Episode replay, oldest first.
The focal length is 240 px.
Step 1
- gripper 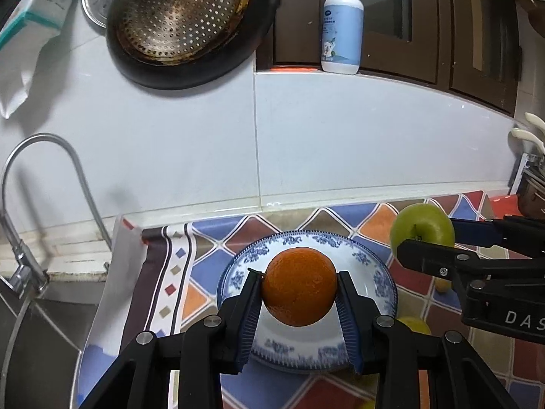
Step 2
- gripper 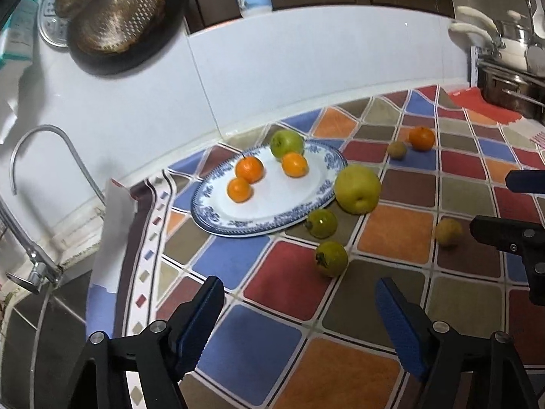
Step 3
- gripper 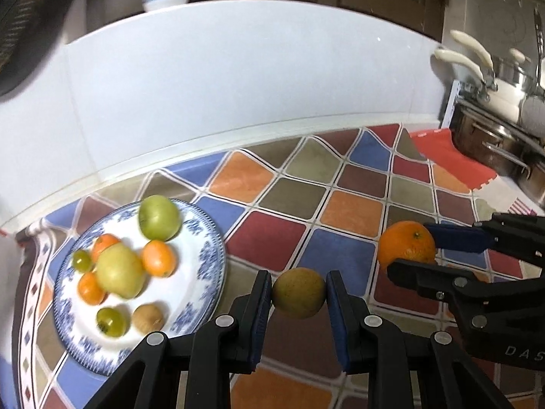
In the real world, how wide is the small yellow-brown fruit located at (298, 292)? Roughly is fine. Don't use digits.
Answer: Twenty-seven millimetres
